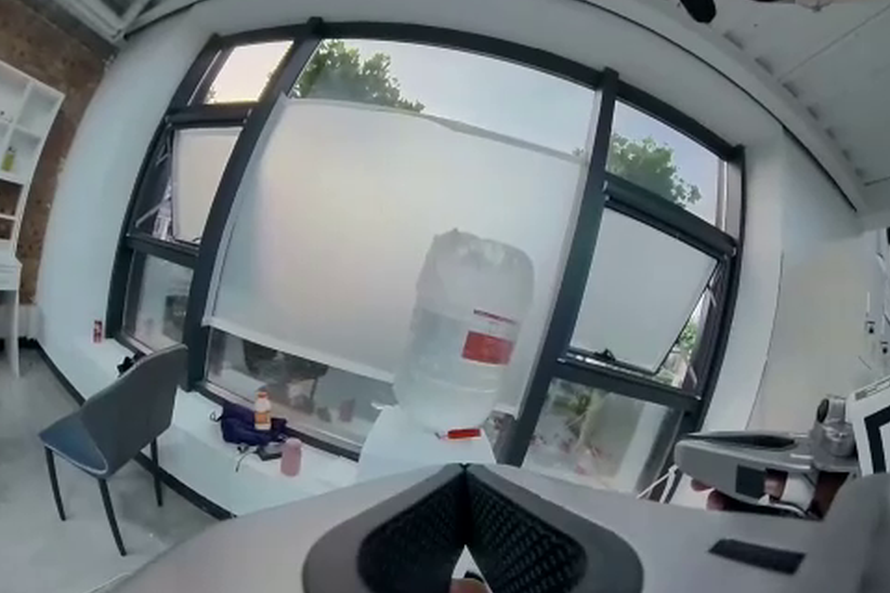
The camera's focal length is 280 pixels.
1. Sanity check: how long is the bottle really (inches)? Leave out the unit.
16.4
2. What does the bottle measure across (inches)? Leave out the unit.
9.0
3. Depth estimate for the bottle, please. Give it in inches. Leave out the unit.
21.4
